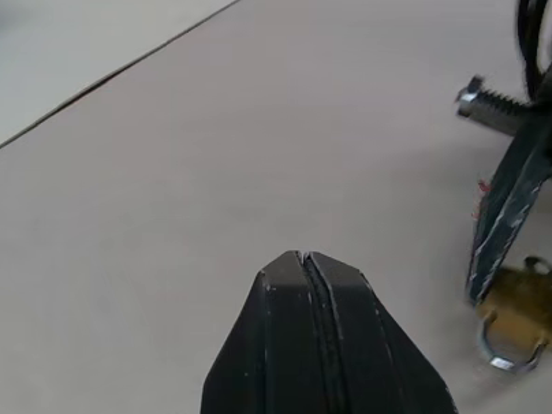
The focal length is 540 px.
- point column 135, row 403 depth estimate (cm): 16.6
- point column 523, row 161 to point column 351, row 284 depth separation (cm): 8.6
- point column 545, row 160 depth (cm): 16.5
